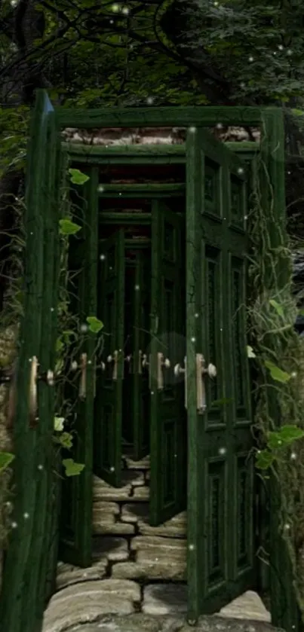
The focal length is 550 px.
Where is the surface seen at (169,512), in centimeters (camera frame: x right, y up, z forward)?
(15, -168, 465)

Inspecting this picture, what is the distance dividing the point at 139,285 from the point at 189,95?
2418mm

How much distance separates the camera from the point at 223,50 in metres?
6.00

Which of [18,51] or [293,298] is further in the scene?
[18,51]

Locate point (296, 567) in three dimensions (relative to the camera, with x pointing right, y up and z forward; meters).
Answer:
(0.77, -1.34, 2.91)

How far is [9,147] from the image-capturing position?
16.7 ft

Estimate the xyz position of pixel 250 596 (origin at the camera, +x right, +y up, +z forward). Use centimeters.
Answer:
(57, -164, 318)

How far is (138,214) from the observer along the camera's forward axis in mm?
5461

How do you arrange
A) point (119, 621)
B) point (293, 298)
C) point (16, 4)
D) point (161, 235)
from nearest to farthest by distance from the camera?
1. point (119, 621)
2. point (293, 298)
3. point (161, 235)
4. point (16, 4)

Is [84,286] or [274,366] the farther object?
[84,286]

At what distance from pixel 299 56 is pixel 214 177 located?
325cm

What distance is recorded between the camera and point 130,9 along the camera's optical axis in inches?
254

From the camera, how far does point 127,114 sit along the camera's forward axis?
11.6 feet

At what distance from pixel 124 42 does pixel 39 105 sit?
14.8 feet

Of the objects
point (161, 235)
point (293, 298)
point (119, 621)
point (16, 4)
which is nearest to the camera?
point (119, 621)

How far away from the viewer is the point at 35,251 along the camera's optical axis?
2.81 m

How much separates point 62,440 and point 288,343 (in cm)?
146

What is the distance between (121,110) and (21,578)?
278 centimetres

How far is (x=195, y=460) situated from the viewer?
2.77 meters

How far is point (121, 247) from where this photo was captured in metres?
5.37

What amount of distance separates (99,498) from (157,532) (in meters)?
1.02

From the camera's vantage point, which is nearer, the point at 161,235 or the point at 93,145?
the point at 93,145

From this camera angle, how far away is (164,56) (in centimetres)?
684
